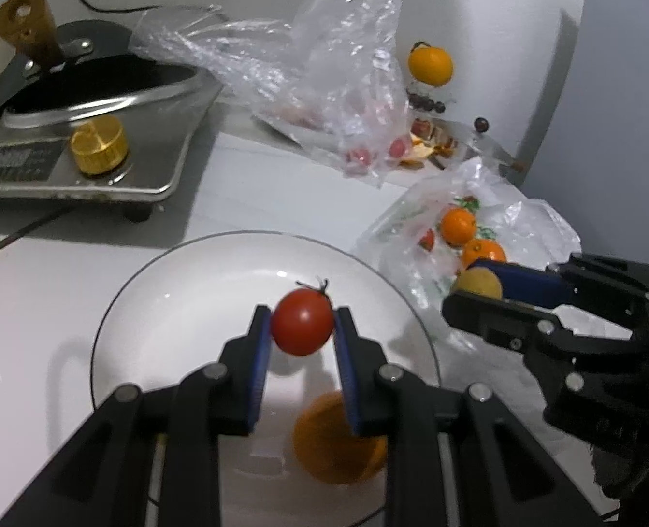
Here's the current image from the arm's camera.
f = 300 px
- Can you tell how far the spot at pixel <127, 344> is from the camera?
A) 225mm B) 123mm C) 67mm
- B
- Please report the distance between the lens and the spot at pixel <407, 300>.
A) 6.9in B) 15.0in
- A
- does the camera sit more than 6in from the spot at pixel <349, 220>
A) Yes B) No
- A
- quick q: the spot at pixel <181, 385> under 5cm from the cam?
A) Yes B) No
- B
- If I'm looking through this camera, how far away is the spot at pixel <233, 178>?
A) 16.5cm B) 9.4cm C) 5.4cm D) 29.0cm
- D
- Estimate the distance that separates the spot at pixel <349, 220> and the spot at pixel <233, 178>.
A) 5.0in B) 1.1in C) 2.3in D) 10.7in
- A
